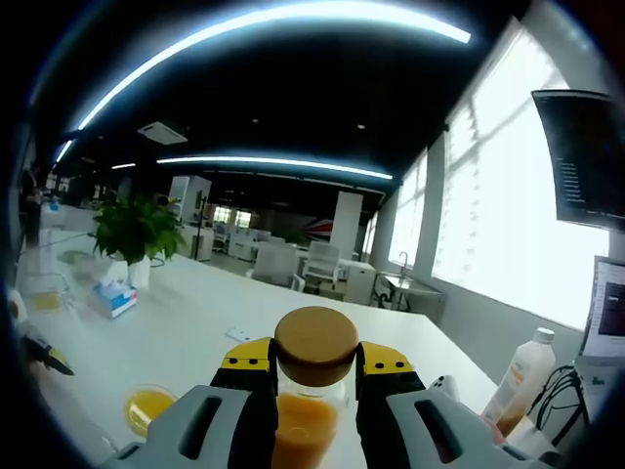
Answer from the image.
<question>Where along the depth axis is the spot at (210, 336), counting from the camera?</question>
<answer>~0.42 m.</answer>
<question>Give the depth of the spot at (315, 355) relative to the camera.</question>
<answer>~0.09 m.</answer>
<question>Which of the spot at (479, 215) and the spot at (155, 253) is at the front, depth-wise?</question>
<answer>The spot at (155, 253).</answer>
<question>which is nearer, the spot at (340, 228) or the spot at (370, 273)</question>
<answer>The spot at (370, 273).</answer>
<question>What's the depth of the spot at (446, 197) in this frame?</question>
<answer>~1.85 m.</answer>
